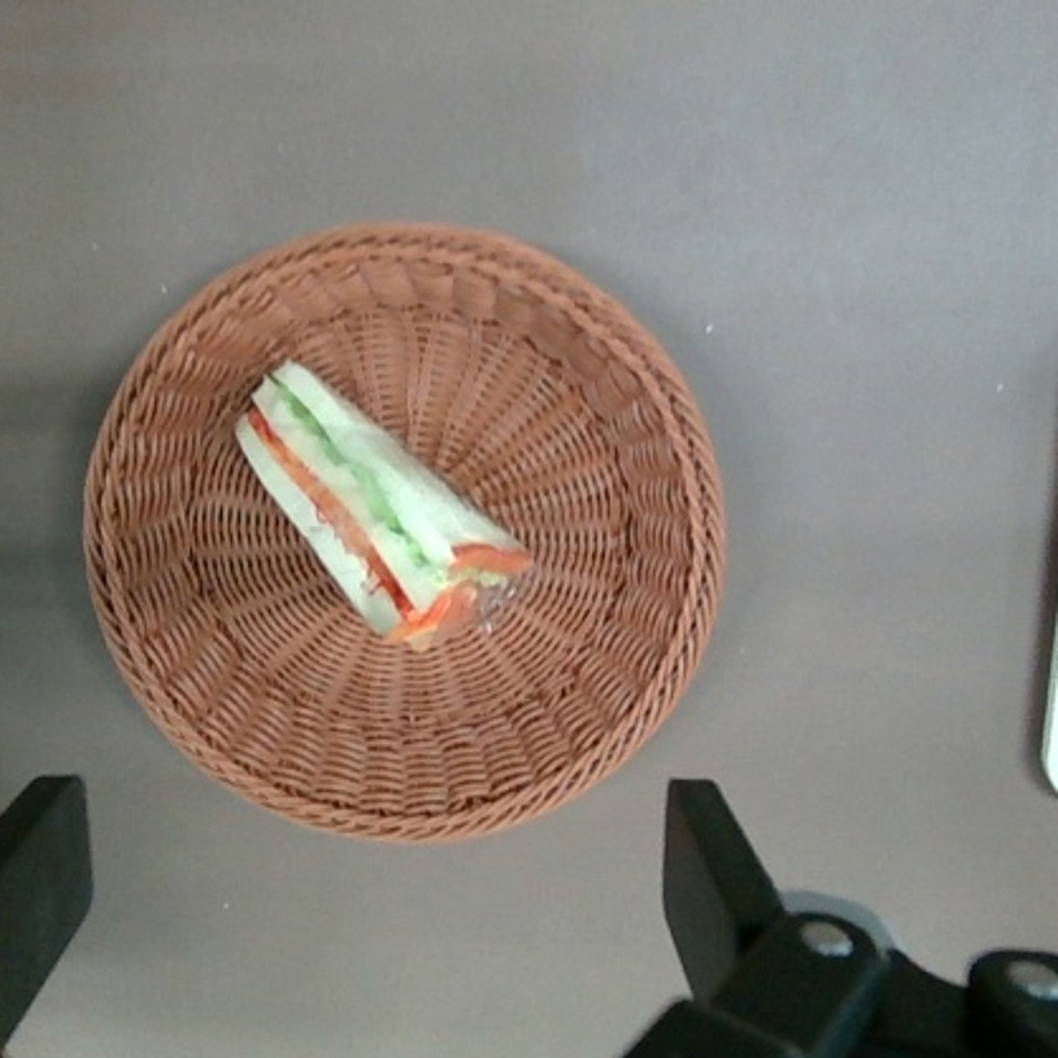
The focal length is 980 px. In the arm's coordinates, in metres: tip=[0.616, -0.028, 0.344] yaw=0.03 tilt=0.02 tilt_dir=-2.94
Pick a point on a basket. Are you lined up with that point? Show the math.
Basket: pixel (186, 618)
Where the gripper would land: (437, 508)
Offset right in the image ≈ -0.130 m
Offset up in the image ≈ -0.073 m
Image right, in the arm's axes = (cos(yaw), sin(yaw)) = (cos(0.03), sin(0.03)) = (1.000, 0.030)
Image up, in the arm's axes = (-sin(yaw), cos(yaw)) = (-0.030, 1.000)
Move = offset right × image right + offset up × image up = -0.130 × (1.000, 0.030) + (-0.073) × (-0.030, 1.000) = (-0.128, -0.077) m
Goal = tip + move = (0.616, -0.028) + (-0.128, -0.077) = (0.488, -0.105) m
Distance to move = √((-0.128)² + (-0.077)²) = 0.149 m
Lined up (within 0.02 m)? 0.149 ≥ 0.02, so no
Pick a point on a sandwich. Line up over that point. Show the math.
Sandwich: pixel (375, 499)
Where the gripper would land: (437, 508)
Offset right in the image ≈ -0.025 m
Offset up in the image ≈ 0.003 m
Image right, in the arm's axes = (cos(yaw), sin(yaw)) = (cos(0.03), sin(0.03)) = (1.000, 0.030)
Image up, in the arm's axes = (-sin(yaw), cos(yaw)) = (-0.030, 1.000)
Move = offset right × image right + offset up × image up = -0.025 × (1.000, 0.030) + 0.003 × (-0.030, 1.000) = (-0.025, 0.002) m
Goal = tip + move = (0.616, -0.028) + (-0.025, 0.002) = (0.591, -0.026) m
Distance to move = √((-0.025)² + 0.002²) = 0.025 m
Already lined up (within 0.02 m)? 0.025 ≥ 0.02, so no
